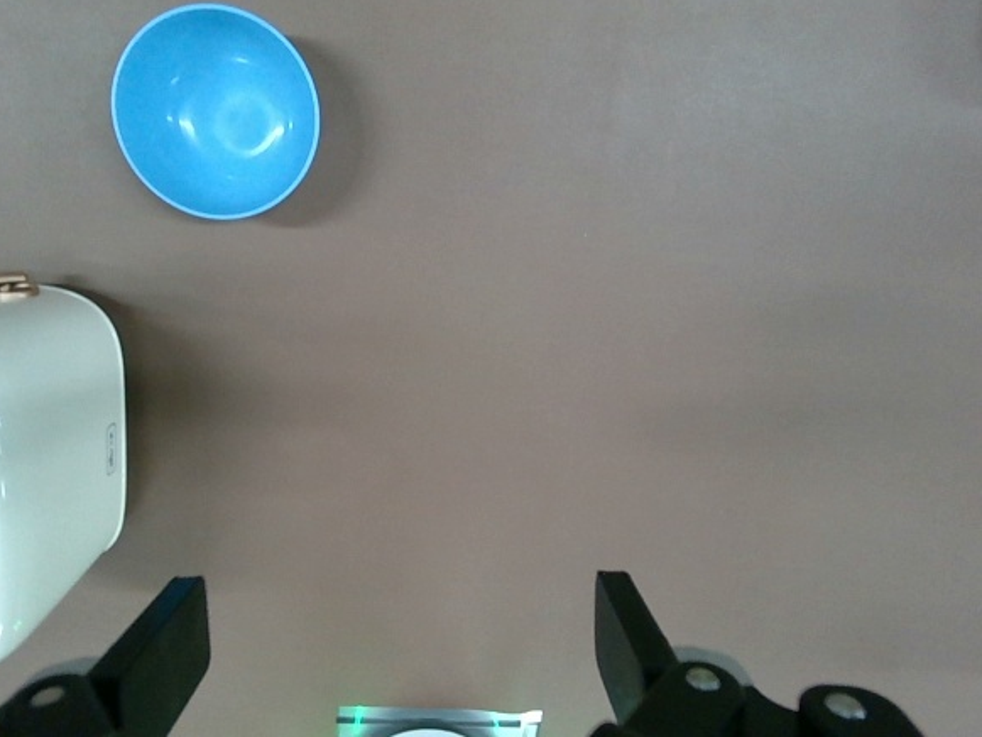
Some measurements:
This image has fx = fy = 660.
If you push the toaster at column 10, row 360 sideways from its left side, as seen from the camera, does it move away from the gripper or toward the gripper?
Toward the gripper
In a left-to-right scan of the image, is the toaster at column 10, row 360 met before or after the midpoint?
Before
